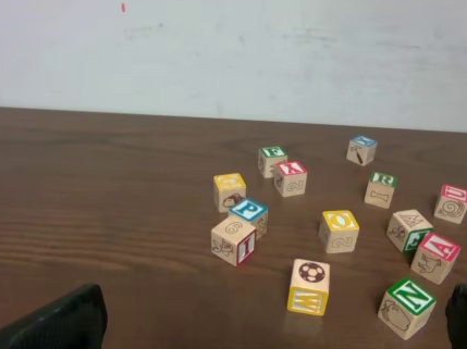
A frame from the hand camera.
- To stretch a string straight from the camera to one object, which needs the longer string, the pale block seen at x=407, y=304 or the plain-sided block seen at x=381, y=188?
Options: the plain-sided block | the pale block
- the plain-sided block
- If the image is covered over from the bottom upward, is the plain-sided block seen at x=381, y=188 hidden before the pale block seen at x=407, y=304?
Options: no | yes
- no
